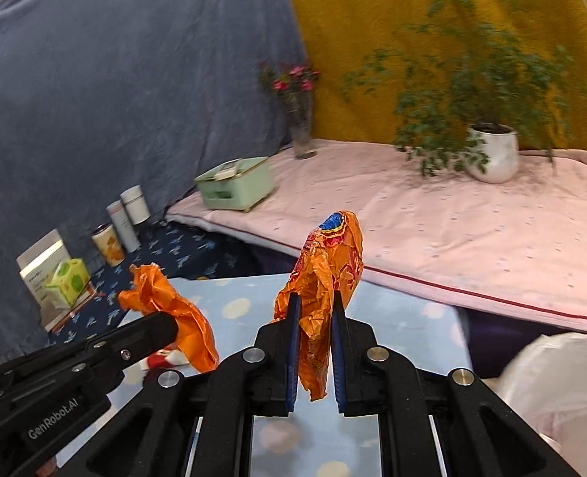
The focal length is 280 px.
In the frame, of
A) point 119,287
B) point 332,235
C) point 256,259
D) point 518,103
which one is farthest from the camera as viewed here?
point 256,259

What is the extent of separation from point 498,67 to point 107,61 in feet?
3.87

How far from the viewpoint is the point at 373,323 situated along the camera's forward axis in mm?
381

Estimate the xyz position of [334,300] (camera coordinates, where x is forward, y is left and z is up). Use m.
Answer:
(0.108, -0.016, -0.025)

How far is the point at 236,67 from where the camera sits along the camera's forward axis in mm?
978

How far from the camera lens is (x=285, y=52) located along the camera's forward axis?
96.0cm

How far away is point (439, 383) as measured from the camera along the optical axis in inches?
2.63

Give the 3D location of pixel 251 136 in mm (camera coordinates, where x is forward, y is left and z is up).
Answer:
(1164, 192, 451)

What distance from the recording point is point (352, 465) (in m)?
0.22

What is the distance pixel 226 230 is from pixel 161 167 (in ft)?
1.53

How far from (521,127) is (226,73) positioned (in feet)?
3.42

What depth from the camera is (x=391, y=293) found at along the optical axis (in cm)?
42.2

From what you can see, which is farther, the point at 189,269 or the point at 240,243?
the point at 240,243

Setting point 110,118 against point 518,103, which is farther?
point 110,118

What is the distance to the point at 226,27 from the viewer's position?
873 mm

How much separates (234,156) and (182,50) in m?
0.52

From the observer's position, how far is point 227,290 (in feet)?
1.78

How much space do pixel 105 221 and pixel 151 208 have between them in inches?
7.73

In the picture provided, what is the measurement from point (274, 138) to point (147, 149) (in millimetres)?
597

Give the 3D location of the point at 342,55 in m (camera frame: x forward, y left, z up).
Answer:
(0.872, -0.173, 0.694)

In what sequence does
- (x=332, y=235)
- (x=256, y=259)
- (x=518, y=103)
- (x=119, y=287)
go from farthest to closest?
1. (x=256, y=259)
2. (x=119, y=287)
3. (x=518, y=103)
4. (x=332, y=235)

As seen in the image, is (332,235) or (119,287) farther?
(119,287)

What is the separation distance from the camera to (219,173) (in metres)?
0.68
